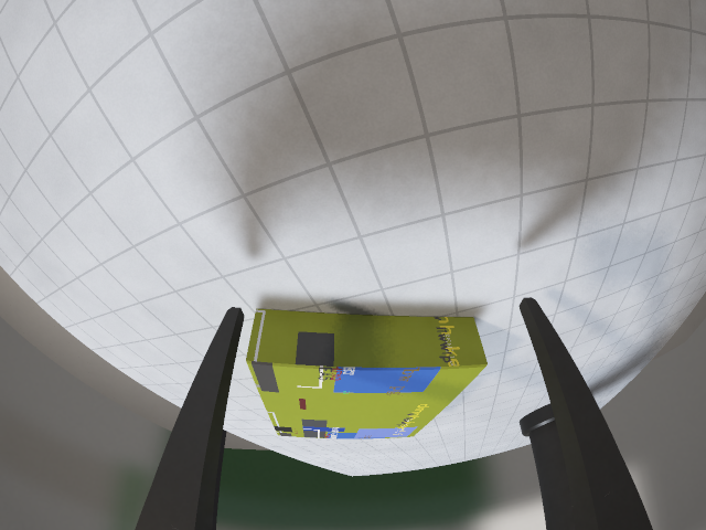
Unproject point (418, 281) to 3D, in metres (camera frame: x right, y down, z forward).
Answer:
(0.025, 0.006, 0.115)

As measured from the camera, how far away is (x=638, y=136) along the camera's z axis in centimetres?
6.7

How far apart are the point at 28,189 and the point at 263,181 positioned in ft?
0.359

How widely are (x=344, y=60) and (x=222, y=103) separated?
33mm

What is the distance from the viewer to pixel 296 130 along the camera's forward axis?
0.074 m

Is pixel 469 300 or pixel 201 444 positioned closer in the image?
pixel 201 444

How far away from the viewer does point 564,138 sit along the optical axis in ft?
0.238

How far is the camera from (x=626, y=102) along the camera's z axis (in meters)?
0.060

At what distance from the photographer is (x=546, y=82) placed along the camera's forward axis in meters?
0.061

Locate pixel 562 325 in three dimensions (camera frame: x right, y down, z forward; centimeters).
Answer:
(12.1, 3.5, 14.7)

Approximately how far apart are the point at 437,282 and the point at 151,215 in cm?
10.8

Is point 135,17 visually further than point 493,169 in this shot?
No

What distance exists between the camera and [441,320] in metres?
0.130

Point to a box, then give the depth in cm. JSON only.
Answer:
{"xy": [360, 371], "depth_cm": 11.1}

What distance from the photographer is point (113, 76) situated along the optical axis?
0.180ft

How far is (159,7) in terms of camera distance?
4.5 cm

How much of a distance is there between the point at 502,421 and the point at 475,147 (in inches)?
12.81
